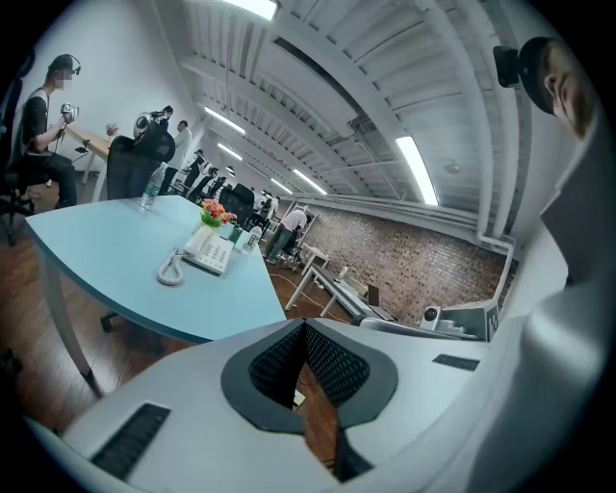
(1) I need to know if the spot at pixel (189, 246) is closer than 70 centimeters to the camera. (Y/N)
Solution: Y
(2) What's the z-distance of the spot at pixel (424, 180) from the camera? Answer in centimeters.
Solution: Somewhere near 144.1 centimeters.
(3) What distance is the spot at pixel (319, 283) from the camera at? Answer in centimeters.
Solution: Roughly 377.1 centimeters.
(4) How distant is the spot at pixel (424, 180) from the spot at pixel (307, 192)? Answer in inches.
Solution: About 167.8 inches apart.
